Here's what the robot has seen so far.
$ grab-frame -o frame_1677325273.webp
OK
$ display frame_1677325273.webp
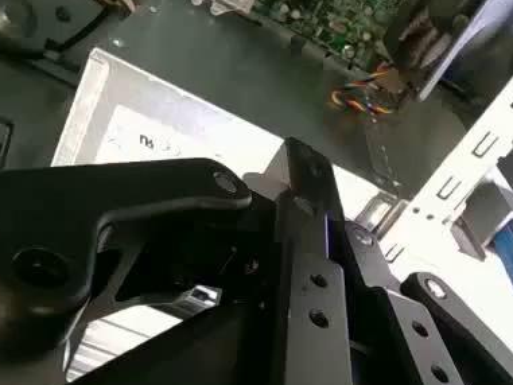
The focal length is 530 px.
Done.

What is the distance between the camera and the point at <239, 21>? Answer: 32.3 centimeters
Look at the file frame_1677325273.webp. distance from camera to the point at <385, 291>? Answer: 9.8 centimeters
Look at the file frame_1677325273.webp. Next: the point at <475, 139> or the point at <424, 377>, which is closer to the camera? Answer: the point at <424, 377>
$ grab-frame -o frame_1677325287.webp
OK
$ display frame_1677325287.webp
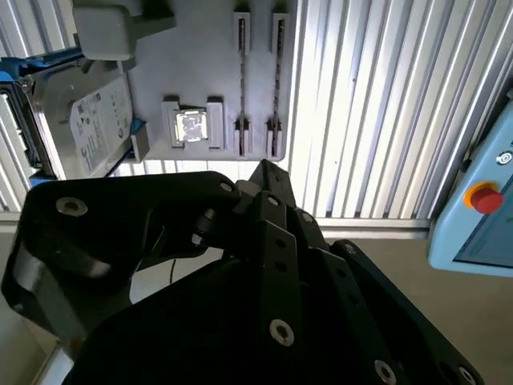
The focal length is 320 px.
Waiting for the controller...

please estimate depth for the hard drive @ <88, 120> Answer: 25.7 centimeters
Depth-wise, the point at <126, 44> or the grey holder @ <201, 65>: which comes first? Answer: the point at <126, 44>
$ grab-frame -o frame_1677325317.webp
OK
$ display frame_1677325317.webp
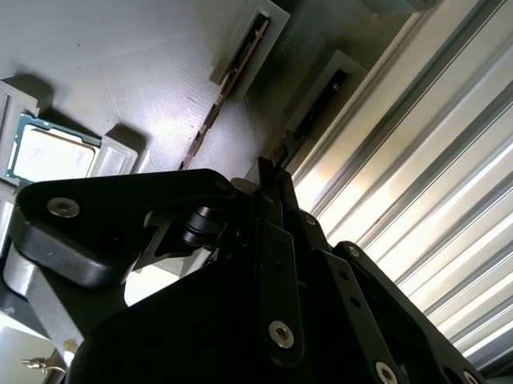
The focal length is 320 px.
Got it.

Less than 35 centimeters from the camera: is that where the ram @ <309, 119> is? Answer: yes
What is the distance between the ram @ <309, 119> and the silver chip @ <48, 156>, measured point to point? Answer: 12.6 centimeters
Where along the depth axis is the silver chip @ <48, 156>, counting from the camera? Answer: 15.3 centimeters
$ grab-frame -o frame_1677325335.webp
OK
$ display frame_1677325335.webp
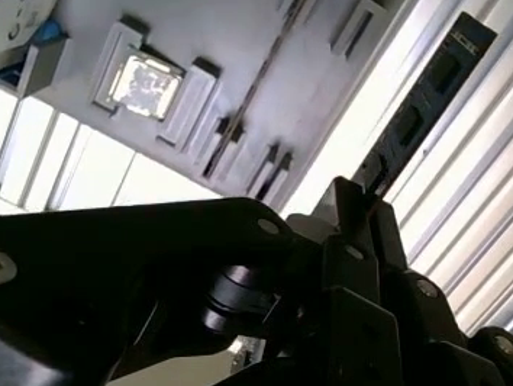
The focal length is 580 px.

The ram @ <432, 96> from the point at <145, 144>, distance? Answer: 27.3 centimeters
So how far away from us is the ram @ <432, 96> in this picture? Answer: 13.6 centimeters
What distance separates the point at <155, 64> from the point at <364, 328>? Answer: 29.5 centimeters
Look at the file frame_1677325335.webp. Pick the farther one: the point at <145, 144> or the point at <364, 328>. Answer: the point at <145, 144>
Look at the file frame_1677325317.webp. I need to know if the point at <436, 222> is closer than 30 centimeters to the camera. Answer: yes
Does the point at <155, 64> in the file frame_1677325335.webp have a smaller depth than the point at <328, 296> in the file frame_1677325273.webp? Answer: no
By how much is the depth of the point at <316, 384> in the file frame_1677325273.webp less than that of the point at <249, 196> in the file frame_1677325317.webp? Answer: 5.1 centimeters
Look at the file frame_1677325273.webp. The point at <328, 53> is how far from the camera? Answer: 34.1 centimeters
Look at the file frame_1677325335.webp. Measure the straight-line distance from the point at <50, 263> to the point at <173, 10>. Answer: 29.2 centimeters
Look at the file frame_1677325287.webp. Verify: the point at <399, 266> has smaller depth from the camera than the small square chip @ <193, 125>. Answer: no
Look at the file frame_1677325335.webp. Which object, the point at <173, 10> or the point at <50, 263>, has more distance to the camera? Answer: the point at <173, 10>
